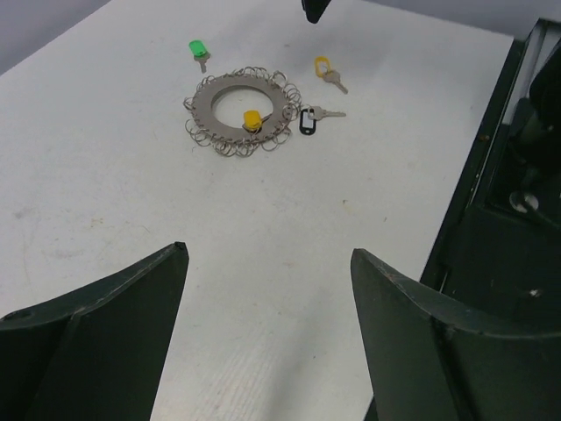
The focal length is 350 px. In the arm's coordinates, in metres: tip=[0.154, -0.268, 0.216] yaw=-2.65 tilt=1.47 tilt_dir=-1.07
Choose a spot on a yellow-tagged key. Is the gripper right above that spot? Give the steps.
Yellow-tagged key: pixel (252, 117)
Spot straight below the gripper: (282, 353)
Error right in the picture ≈ -0.044 m
Error up in the picture ≈ 0.297 m
Picture right, in the arm's axes = (cos(yaw), sin(yaw)) = (cos(-2.65), sin(-2.65)) = (-0.882, -0.472)
Picture up, in the arm's axes = (-sin(yaw), cos(yaw)) = (0.472, -0.882)
Move = error right × picture right + error up × picture up = -0.044 × (-0.882, -0.472) + 0.297 × (0.472, -0.882) = (0.179, -0.241) m
Target = tip + move = (0.154, -0.268) + (0.179, -0.241) = (0.333, -0.509) m
Distance to move = √(0.179² + (-0.241)²) = 0.300 m
Lined up (within 0.02 m)? 0.300 ≥ 0.02, so no
